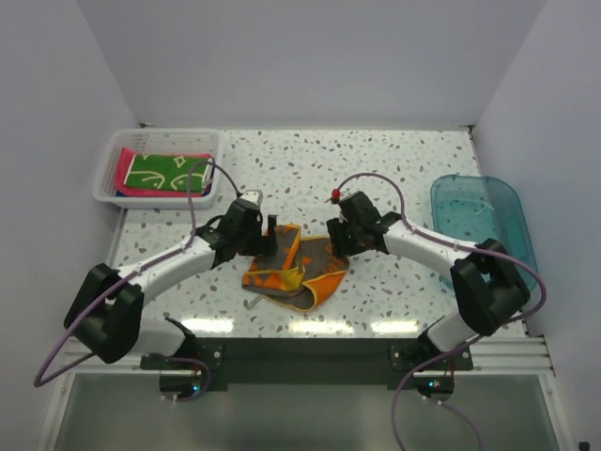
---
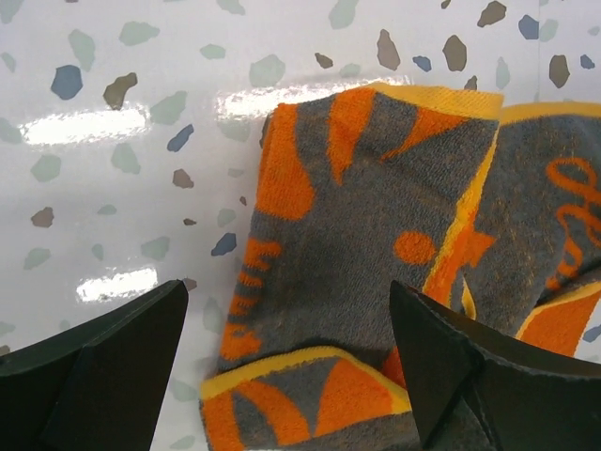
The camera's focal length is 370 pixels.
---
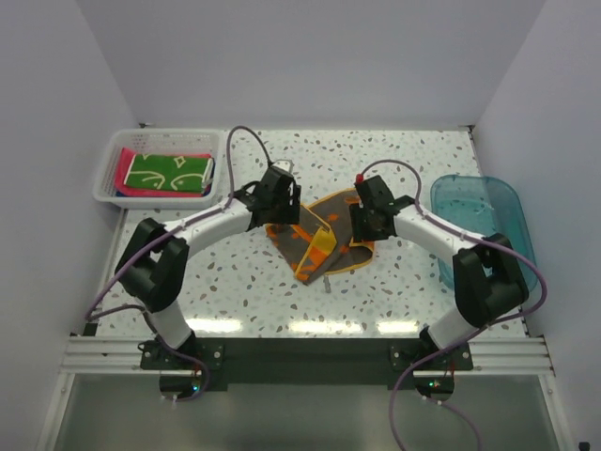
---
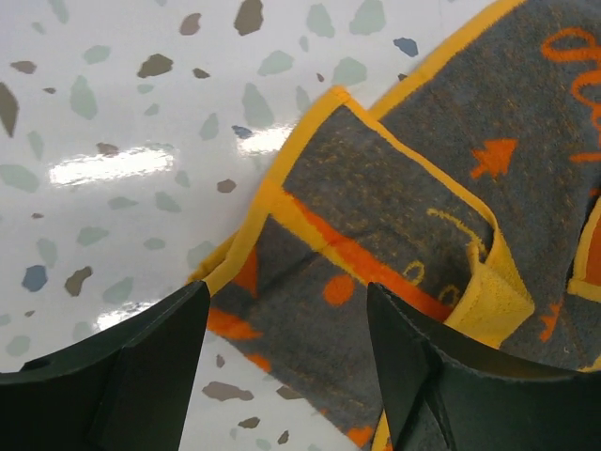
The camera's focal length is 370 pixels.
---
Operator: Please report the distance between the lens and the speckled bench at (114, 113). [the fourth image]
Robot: around 195 millimetres
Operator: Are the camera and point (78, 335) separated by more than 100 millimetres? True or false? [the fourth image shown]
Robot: true
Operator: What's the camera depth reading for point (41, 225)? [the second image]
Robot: around 173 millimetres
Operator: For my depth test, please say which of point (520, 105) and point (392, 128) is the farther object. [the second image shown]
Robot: point (520, 105)
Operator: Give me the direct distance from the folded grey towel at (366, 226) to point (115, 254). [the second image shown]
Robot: around 127 millimetres
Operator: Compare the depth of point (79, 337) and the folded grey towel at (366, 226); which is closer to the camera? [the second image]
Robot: point (79, 337)
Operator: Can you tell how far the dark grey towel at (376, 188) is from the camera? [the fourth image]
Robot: around 220 millimetres
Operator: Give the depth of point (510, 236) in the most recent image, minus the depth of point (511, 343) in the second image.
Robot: 154 millimetres
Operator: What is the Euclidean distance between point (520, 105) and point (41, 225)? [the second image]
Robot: around 268 millimetres
